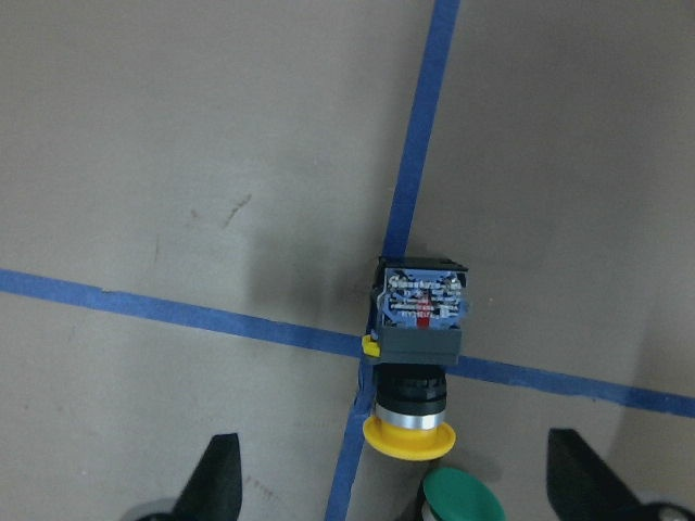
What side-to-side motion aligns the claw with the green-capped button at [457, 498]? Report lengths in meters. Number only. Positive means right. 0.034
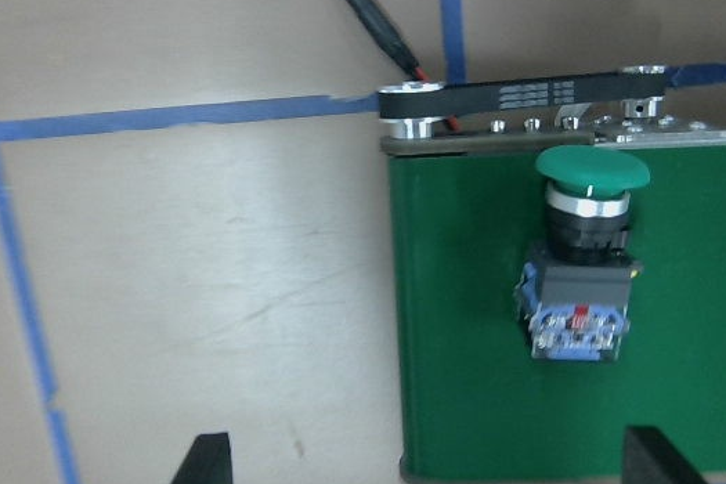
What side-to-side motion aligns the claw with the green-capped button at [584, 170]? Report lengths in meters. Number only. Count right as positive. 0.063
